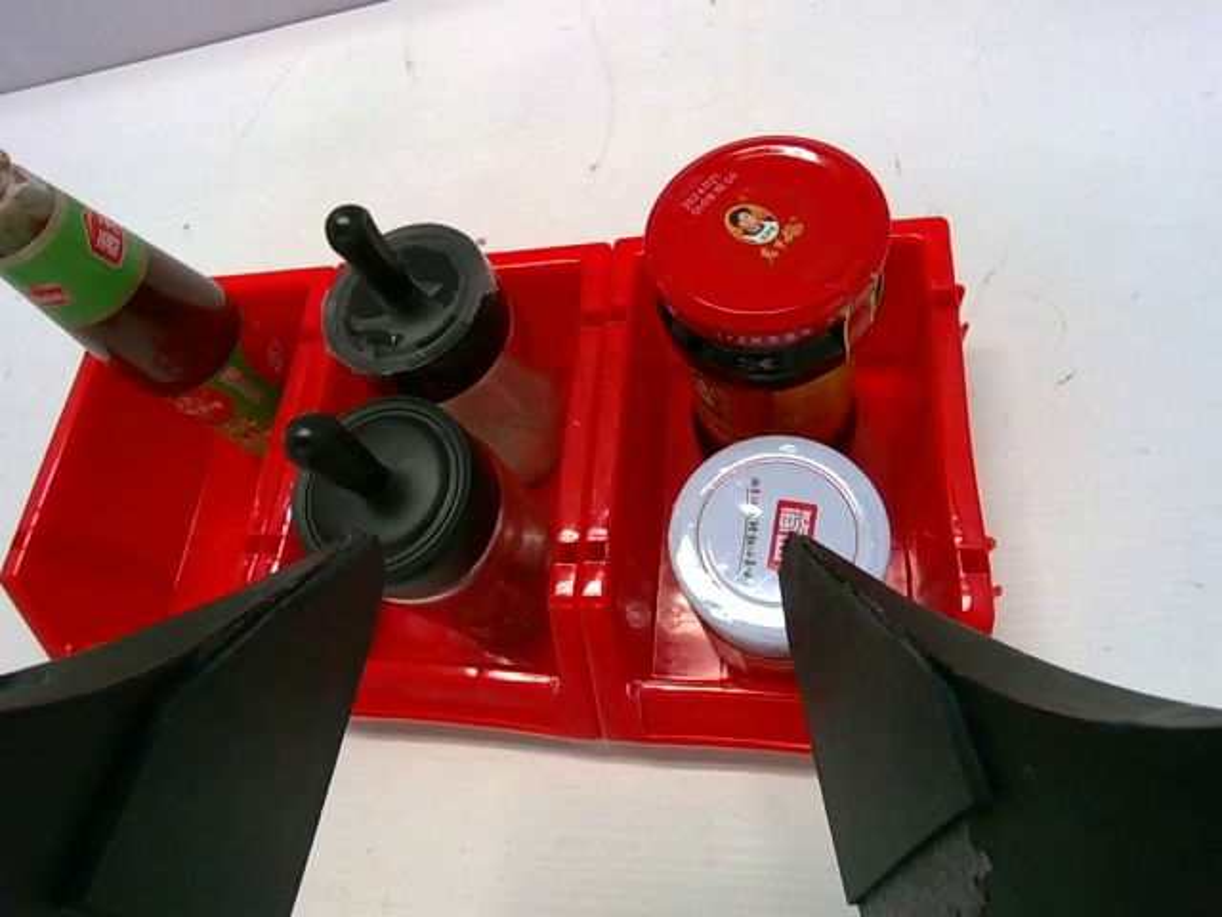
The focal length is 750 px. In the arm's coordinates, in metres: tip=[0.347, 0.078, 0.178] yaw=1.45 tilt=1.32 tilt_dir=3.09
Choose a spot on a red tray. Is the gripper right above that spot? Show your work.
Red tray: at (663, 686)
Going straight down, the gripper lands at: (696, 678)
Offset right in the image: about -0.005 m
Offset up in the image: about -0.010 m
Image right, in the arm's axes = (cos(yaw), sin(yaw)) = (cos(1.45), sin(1.45)) = (0.121, 0.993)
Image up, in the arm's axes = (-sin(yaw), cos(yaw)) = (-0.993, 0.121)
Move = offset right * image right + offset up * image up = -0.005 * (0.121, 0.993) + (-0.010) * (-0.993, 0.121) = (0.009, -0.006) m
Target = tip + move = (0.347, 0.078) + (0.009, -0.006) = (0.356, 0.072) m
Length of the move = sqrt(0.009^2 + (-0.006)^2) = 0.011 m
Lined up (within 0.02 m)? 0.011 < 0.02, so yes
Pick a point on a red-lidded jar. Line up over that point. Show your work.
Red-lidded jar: at (770, 234)
Going straight down, the gripper lands at: (696, 678)
Offset right in the image: about 0.043 m
Offset up in the image: about 0.094 m
Image right, in the arm's axes = (cos(yaw), sin(yaw)) = (cos(1.45), sin(1.45)) = (0.121, 0.993)
Image up, in the arm's axes = (-sin(yaw), cos(yaw)) = (-0.993, 0.121)
Move = offset right * image right + offset up * image up = 0.043 * (0.121, 0.993) + 0.094 * (-0.993, 0.121) = (-0.088, 0.054) m
Target = tip + move = (0.347, 0.078) + (-0.088, 0.054) = (0.259, 0.132) m
Length of the move = sqrt((-0.088)^2 + 0.054^2) = 0.103 m
Lined up already (within 0.02 m)? 0.103 >= 0.02, so no
